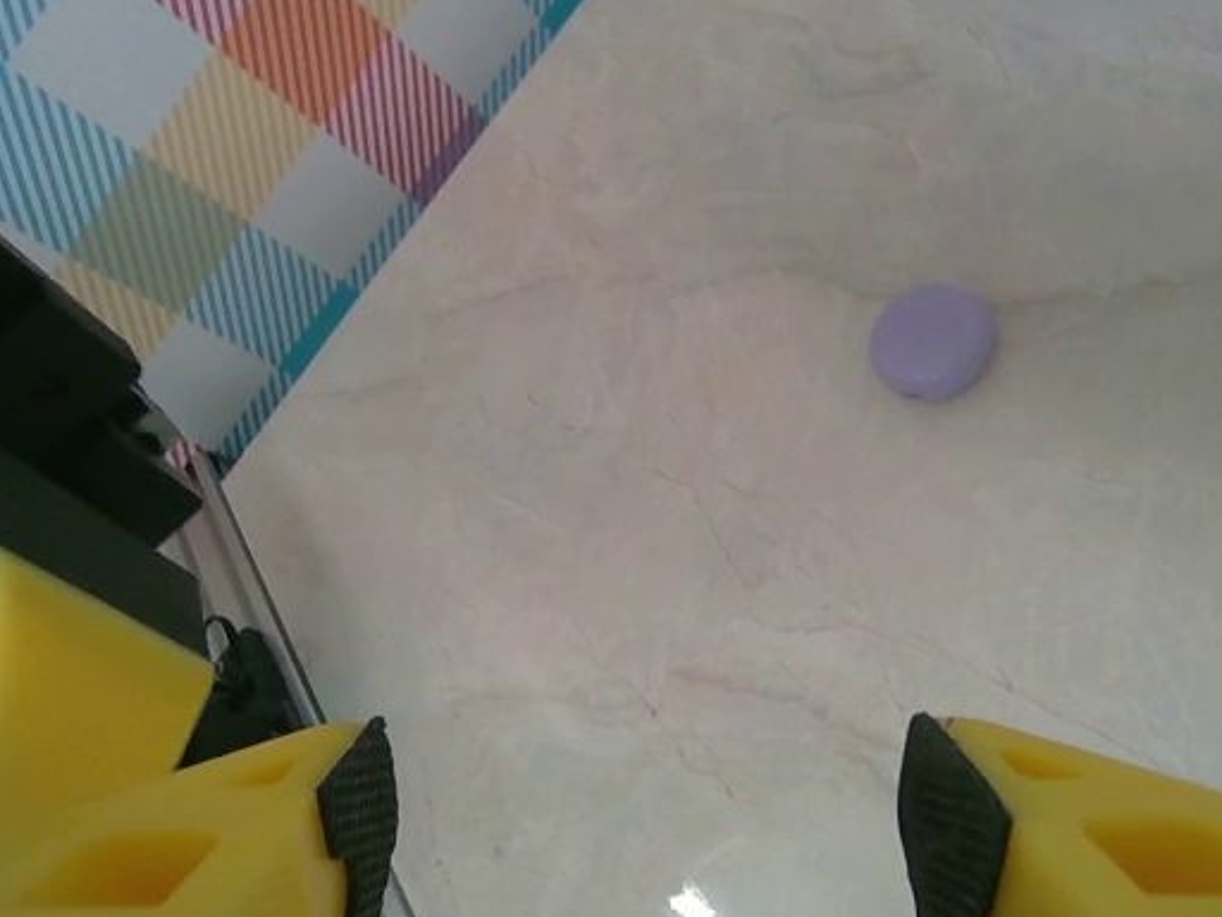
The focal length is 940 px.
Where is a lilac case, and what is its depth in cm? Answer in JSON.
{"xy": [934, 342], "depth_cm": 37.4}
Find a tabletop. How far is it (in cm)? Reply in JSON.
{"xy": [881, 56], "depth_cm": 48.3}
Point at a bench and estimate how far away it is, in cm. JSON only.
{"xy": [1120, 56], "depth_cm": 40.0}
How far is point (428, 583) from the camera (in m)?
0.520
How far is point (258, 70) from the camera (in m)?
0.648
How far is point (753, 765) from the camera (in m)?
0.364
